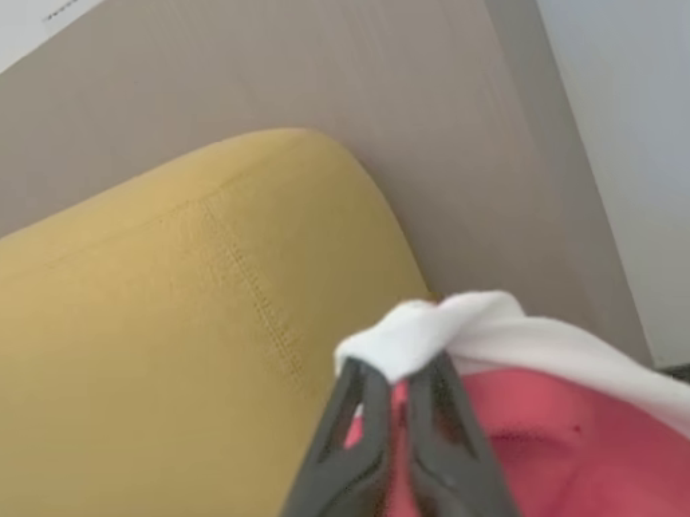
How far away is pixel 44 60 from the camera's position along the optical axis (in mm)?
955

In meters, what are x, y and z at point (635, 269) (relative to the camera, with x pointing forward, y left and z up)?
(0.985, -0.452, -0.017)

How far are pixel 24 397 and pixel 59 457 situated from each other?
8.4 cm

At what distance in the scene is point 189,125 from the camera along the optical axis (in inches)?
35.40

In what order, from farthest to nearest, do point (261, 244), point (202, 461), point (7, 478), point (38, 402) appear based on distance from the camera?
point (7, 478) → point (38, 402) → point (202, 461) → point (261, 244)

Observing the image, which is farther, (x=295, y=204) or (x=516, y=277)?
(x=516, y=277)

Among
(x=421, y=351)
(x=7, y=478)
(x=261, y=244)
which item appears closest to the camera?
(x=421, y=351)

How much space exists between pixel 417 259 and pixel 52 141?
583 mm

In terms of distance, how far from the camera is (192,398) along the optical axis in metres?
0.64

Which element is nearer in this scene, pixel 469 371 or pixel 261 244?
pixel 469 371

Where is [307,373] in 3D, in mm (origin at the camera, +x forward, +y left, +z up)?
(602, 33, -106)

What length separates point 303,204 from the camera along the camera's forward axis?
25.63 inches

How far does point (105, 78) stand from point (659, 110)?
2.482ft

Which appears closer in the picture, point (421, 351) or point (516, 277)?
point (421, 351)

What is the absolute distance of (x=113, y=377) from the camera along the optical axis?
0.67 meters

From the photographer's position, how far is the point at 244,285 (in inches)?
23.06

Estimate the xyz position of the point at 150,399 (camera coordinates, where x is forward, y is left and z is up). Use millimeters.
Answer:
(661, 193, -142)

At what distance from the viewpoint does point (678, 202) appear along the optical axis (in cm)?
92.1

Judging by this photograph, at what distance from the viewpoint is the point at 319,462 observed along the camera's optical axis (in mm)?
80

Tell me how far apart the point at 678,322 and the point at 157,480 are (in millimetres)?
793

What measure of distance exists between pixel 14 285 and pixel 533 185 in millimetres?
584

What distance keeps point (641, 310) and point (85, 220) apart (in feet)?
2.65

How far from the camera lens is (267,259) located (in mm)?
597
